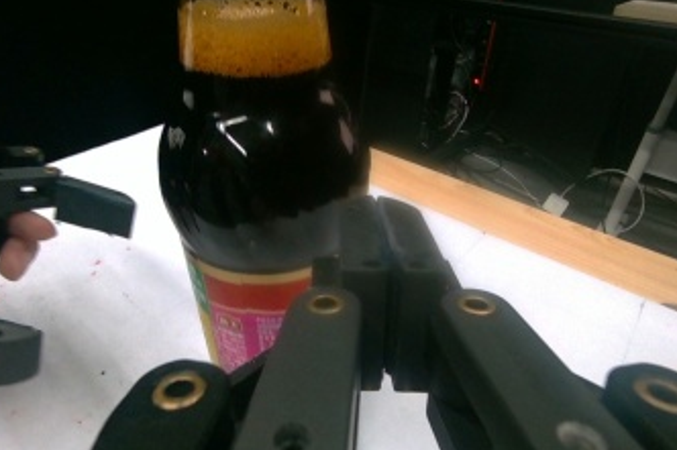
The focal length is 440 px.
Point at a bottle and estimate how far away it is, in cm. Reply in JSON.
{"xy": [264, 157], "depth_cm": 11.1}
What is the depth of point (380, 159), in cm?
50.1
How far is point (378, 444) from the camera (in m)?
0.218
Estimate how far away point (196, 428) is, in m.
0.050
